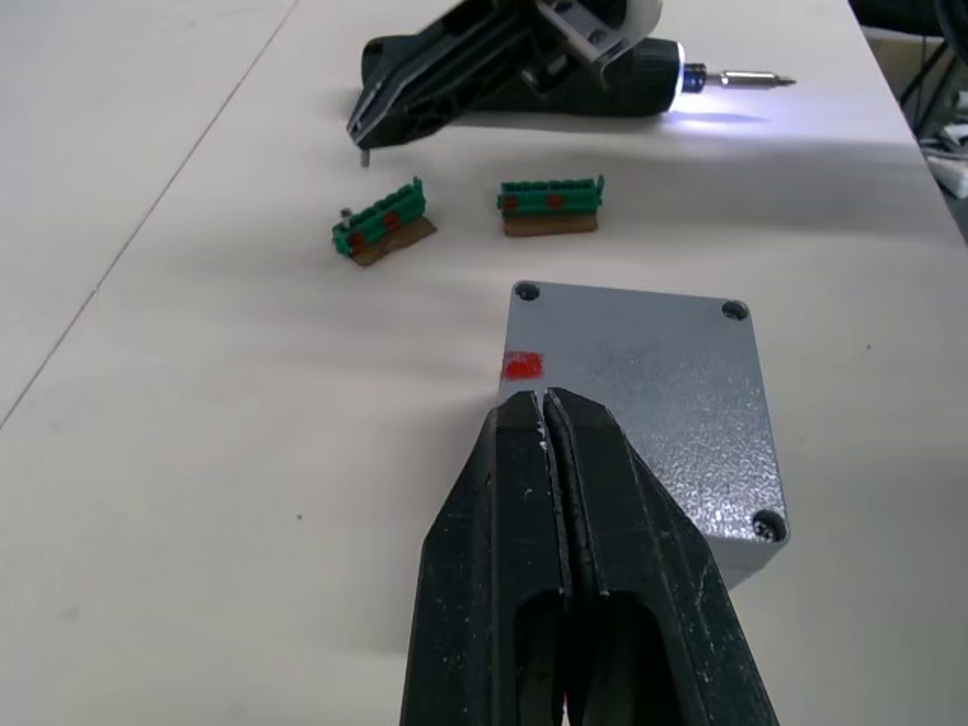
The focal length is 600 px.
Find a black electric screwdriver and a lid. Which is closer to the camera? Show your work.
Black electric screwdriver: at (645, 79), depth ≈ 27.8 cm
Lid: at (651, 400), depth ≈ 14.7 cm
Compare the depths: 14.7 < 27.8
Closer to the camera: lid
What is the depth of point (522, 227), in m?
0.255
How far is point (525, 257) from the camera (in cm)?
25.3
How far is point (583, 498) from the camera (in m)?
0.065
